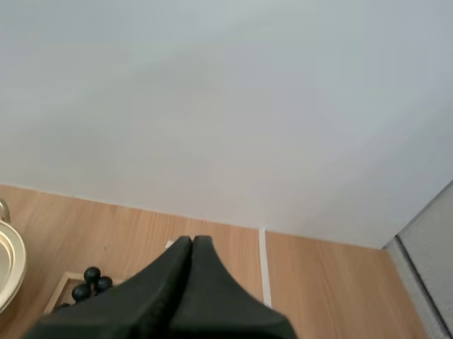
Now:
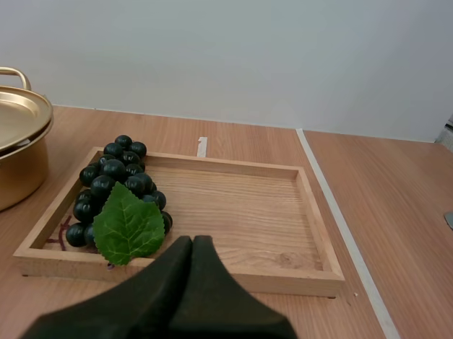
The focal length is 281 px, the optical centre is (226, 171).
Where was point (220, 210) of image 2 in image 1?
out of view
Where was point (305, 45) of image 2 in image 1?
[271, 173]
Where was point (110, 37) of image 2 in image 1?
[90, 148]
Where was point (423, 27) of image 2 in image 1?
[376, 172]
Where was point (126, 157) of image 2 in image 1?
hidden
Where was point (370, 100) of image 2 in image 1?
[328, 215]
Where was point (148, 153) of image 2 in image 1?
[115, 280]
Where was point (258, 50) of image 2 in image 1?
[228, 172]
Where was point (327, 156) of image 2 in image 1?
[280, 269]
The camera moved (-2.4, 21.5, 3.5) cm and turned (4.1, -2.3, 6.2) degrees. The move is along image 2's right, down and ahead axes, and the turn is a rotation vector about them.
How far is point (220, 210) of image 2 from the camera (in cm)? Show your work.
Match in image 1: out of view, so can't triangulate
Estimated depth ≈ 30.0 cm
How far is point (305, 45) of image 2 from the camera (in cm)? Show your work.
Match in image 1: (271, 173)
Lens distortion: small
Corrected for the turn = (271, 173) rotated by (-4.1, 2.3, -6.2) degrees = (284, 188)
Shift in y = 188 − 45 = 143 px
Pixels from centre = 188 − 171 = 17 px
Depth = (focal length × move down − pixels from centre × move ahead) ÷ shift = (281 × 21.5 − 17 × 3.5) ÷ 143 = (6041.5 − 59.5) ÷ 143 = 5982 ÷ 143 = 41.8 cm
